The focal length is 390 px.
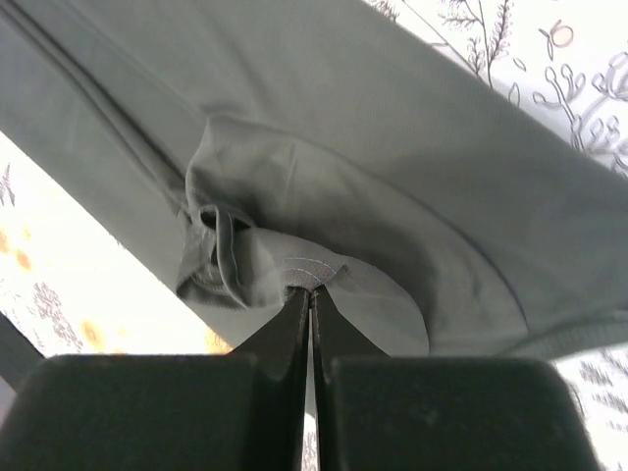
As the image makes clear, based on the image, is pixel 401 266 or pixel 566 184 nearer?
pixel 566 184

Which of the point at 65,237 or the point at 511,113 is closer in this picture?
the point at 511,113

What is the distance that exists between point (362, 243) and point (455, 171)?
2.41 inches

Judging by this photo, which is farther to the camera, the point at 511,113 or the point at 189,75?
the point at 189,75

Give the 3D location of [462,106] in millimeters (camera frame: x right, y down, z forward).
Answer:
(64, -57, 165)

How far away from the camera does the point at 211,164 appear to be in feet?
0.702

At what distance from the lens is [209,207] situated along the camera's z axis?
0.706 feet

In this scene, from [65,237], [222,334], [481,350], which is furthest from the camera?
[65,237]

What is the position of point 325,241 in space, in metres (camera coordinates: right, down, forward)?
(0.006, 0.001, 0.219)

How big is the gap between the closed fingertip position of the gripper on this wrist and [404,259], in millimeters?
72

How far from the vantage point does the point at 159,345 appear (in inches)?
13.00

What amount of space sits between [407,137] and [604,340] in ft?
0.415

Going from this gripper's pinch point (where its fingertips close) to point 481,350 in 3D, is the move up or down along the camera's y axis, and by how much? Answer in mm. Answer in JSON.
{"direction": "down", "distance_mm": 39}

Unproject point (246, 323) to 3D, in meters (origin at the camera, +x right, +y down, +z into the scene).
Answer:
(-0.047, 0.058, 0.268)

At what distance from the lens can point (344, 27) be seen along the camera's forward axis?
17.7 centimetres

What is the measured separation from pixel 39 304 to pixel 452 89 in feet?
1.454

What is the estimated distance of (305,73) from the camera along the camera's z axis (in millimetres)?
192

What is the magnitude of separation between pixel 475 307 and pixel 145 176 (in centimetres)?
22.5

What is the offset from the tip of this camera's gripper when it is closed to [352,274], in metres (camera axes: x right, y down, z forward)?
(0.019, -0.003, 0.026)

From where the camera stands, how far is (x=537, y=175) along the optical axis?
0.160m

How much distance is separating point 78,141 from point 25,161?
0.271 ft

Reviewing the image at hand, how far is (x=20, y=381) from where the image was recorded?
499 mm

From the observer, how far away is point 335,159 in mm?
201

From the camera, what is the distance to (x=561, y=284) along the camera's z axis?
16.9 centimetres

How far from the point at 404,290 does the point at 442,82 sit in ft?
0.335

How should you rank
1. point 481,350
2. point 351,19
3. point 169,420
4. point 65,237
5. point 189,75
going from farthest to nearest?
point 65,237 → point 189,75 → point 481,350 → point 351,19 → point 169,420

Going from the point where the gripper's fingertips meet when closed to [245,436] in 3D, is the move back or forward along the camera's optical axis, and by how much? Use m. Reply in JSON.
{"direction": "back", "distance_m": 0.115}
